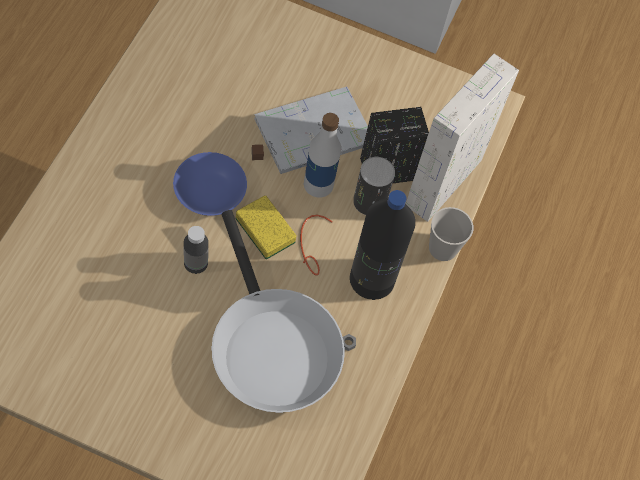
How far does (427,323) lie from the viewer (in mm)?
2182

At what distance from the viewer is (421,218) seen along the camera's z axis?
2.288 metres

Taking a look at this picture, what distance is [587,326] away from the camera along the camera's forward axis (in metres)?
3.196

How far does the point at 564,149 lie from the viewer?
3469 mm

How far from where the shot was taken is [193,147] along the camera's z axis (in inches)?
91.11

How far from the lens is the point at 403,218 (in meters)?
1.969

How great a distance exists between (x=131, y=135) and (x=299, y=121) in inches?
13.37

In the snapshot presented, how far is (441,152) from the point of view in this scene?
208.4 centimetres

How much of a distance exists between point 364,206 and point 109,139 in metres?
0.527

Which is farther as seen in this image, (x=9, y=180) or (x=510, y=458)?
(x=9, y=180)

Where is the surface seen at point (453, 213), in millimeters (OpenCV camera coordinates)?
(255, -51, 2210)

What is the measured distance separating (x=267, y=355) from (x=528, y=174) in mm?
1536

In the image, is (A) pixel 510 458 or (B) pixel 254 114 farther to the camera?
(A) pixel 510 458

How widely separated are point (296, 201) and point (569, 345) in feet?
3.948

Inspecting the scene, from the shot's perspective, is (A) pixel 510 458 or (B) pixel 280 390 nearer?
(B) pixel 280 390

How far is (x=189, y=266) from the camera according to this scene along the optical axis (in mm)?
2162

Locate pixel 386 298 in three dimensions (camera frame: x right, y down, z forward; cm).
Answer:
(12.7, 11.1, 219.8)
